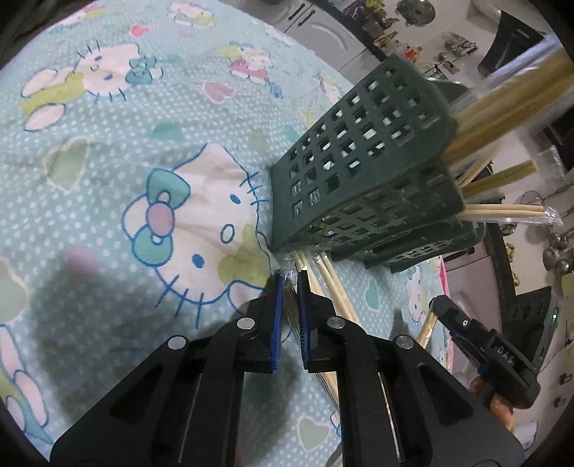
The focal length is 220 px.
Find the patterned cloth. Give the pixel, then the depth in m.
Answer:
(108, 161), 0.081 m

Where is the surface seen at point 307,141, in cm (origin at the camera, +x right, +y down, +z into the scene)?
(1.4, -5.7, 13.7)

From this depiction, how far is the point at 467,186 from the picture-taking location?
128mm

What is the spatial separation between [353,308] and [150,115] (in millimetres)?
193

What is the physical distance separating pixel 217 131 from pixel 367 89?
0.101 metres

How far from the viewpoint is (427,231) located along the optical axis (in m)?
0.142

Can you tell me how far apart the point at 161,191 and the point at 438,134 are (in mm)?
125

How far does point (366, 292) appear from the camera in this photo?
18.0cm

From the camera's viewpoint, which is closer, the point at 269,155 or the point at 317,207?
the point at 317,207

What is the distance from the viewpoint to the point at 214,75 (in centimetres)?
15.8

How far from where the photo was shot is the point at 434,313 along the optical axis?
16.5 cm

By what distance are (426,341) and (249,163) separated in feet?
0.707

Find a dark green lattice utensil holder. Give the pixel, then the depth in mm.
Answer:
[362,187], 90 mm

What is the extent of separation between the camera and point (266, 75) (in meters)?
0.214

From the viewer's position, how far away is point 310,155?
0.130 m

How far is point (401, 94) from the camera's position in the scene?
0.255ft

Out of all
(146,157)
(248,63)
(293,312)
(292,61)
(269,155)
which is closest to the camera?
(146,157)

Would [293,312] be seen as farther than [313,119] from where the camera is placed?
No

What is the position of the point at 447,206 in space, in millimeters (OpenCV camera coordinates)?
(91, -13, 100)
